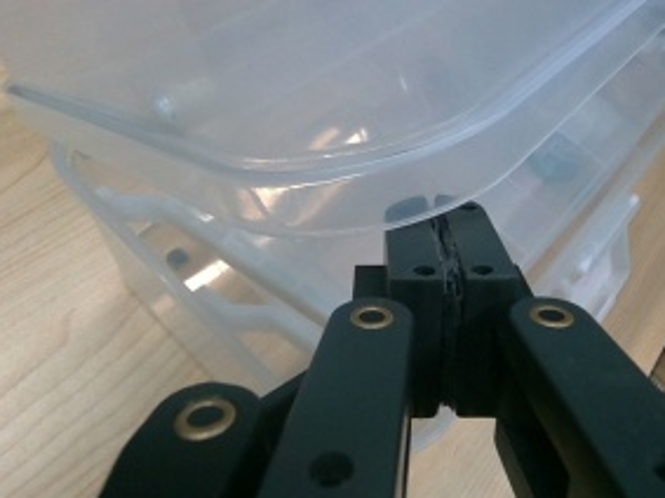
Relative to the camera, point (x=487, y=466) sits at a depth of 262 millimeters.
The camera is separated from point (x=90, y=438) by 247 millimeters.
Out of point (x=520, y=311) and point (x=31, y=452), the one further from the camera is point (x=31, y=452).
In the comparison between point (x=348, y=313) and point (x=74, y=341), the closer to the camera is point (x=348, y=313).
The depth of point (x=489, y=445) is 267 millimeters.
